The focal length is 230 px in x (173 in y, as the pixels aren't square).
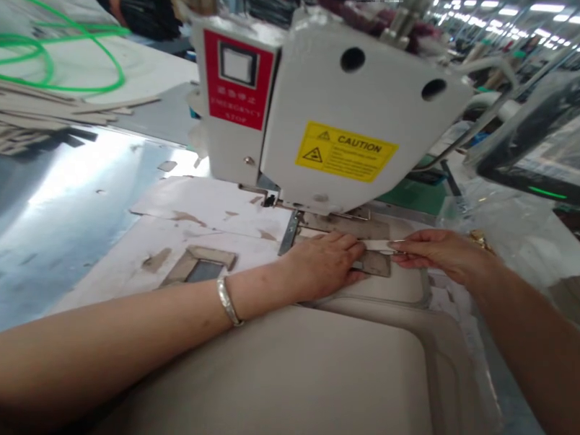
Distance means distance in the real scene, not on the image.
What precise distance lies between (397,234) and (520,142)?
0.689 feet

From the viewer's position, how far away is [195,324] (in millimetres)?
169

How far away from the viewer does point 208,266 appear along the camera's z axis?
270 millimetres

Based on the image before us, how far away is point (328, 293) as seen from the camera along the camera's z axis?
0.766 feet

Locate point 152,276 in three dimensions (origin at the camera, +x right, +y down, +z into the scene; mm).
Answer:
(-142, 84, 251)

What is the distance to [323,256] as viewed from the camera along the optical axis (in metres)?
0.246

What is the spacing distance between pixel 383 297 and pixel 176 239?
0.905ft

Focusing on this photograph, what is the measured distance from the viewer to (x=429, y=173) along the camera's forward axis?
1.573 feet

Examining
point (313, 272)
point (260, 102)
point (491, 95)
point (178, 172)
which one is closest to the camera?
point (260, 102)

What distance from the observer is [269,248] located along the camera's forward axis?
30.1 centimetres

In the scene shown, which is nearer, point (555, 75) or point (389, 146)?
point (389, 146)

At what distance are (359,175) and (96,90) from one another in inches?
24.59

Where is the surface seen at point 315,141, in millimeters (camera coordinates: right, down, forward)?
(18, -68, 160)

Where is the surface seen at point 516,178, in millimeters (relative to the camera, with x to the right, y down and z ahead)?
(286, -64, 270)

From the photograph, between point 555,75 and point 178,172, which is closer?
point 555,75

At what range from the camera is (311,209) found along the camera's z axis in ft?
0.822

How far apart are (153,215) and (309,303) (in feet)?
0.794

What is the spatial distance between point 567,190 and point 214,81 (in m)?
0.425

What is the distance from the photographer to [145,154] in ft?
1.296

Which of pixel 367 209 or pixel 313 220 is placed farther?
pixel 367 209

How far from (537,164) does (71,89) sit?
0.776 meters

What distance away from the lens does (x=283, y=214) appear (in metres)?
0.354

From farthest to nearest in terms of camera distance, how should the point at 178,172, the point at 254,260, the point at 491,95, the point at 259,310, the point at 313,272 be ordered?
the point at 491,95 → the point at 178,172 → the point at 254,260 → the point at 313,272 → the point at 259,310
